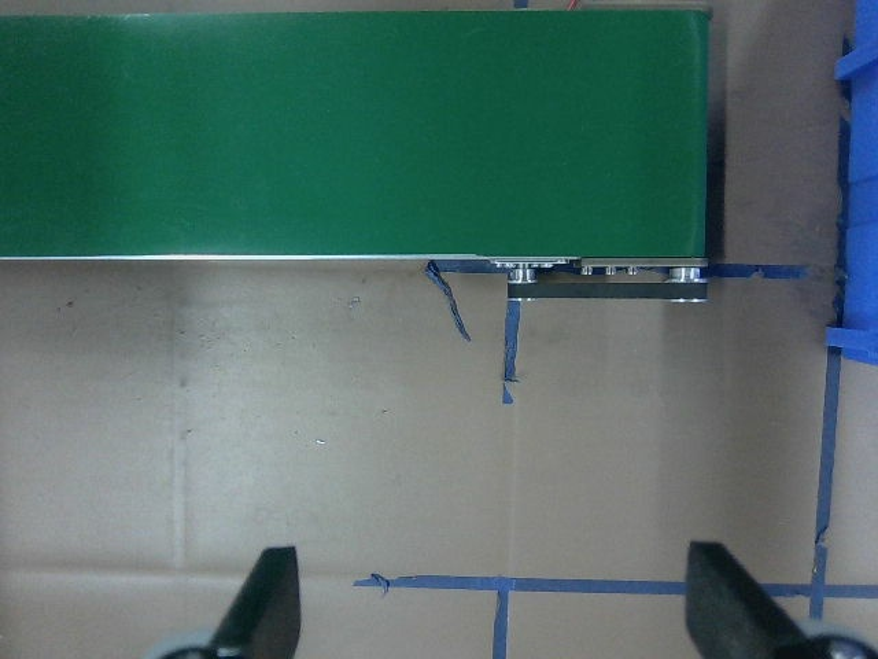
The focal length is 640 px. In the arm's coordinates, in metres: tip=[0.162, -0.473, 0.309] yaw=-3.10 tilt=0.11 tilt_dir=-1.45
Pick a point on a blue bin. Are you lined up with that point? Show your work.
Blue bin: at (858, 337)
Spot straight below the gripper: (464, 408)
Error right in the picture ≈ 0.265 m
Error up in the picture ≈ 0.049 m
Picture right, in the arm's axes = (cos(yaw), sin(yaw)) = (cos(-3.10), sin(-3.10)) = (-0.999, -0.042)
Picture up, in the arm's axes = (-sin(yaw), cos(yaw)) = (0.042, -0.999)
Move = error right × picture right + error up × picture up = 0.265 × (-0.999, -0.042) + 0.049 × (0.042, -0.999) = (-0.263, -0.060) m
New position = tip + move = (0.162, -0.473) + (-0.263, -0.060) = (-0.101, -0.533) m
Distance to move = √((-0.263)² + (-0.060)²) = 0.270 m
Lined up (within 0.02 m)? 0.270 ≥ 0.02, so no
